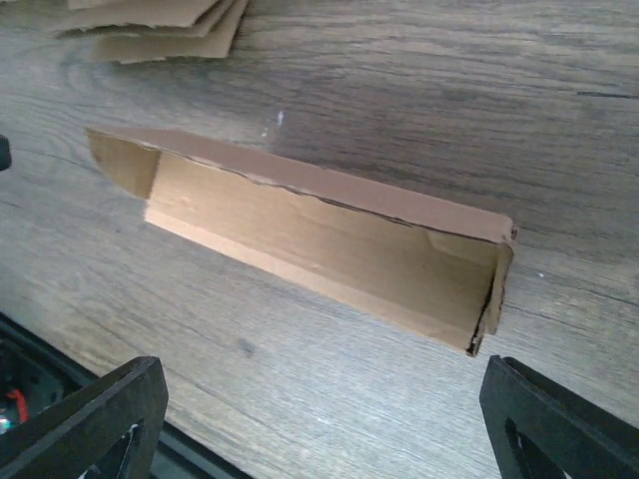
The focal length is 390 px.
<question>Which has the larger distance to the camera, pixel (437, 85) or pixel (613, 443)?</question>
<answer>pixel (437, 85)</answer>
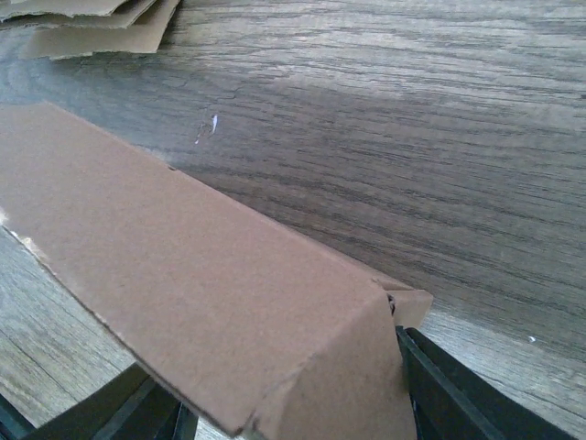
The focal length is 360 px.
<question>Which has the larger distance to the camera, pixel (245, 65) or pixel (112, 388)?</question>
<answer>pixel (245, 65)</answer>
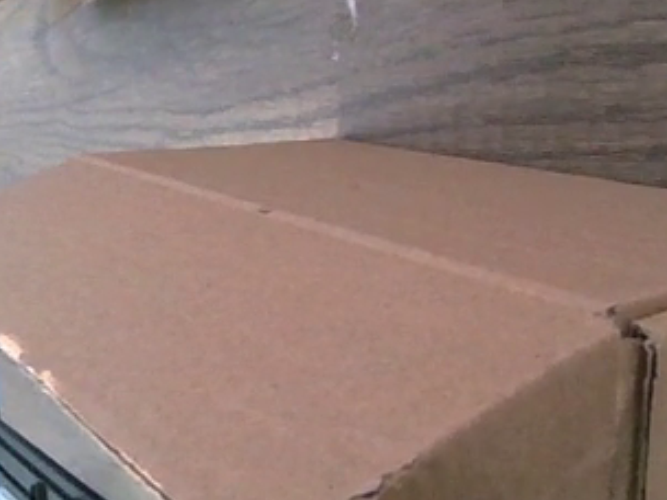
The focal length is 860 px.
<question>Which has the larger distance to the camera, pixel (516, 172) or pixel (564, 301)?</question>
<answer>pixel (516, 172)</answer>
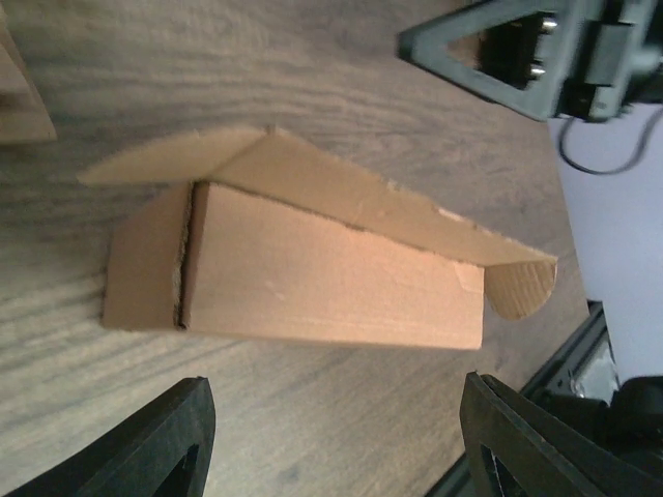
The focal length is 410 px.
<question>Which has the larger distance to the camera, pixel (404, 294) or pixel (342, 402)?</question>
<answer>pixel (342, 402)</answer>
